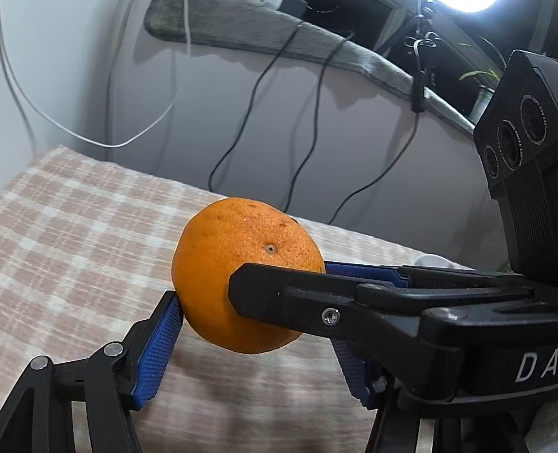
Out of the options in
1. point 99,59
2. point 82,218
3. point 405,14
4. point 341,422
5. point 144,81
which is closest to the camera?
point 341,422

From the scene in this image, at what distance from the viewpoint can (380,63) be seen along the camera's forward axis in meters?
0.333

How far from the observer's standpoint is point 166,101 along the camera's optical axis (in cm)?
36.2

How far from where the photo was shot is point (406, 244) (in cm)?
60.7

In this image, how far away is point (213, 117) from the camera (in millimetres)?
389

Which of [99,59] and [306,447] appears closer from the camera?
[306,447]

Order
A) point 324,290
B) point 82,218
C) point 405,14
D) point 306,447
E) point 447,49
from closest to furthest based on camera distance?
point 324,290
point 306,447
point 82,218
point 405,14
point 447,49

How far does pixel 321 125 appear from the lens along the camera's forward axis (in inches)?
16.13

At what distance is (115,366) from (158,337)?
0.071ft

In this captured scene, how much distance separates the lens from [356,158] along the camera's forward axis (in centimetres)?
45.2

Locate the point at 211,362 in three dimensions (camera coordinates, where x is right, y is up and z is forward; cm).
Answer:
(-4.1, -8.6, 15.3)

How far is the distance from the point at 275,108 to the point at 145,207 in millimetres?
260

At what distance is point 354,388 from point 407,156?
0.466 m

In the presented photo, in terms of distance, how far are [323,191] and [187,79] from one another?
30.4cm

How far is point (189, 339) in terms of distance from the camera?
158mm

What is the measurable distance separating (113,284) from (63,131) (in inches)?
9.52

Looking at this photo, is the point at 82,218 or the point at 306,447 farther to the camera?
the point at 82,218

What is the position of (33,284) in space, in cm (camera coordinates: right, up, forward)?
(-16.5, -4.1, 12.5)

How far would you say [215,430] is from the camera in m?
0.122

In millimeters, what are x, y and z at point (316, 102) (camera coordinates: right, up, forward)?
(60, 188, 382)

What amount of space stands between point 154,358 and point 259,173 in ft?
1.349

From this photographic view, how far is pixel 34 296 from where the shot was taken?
0.397ft
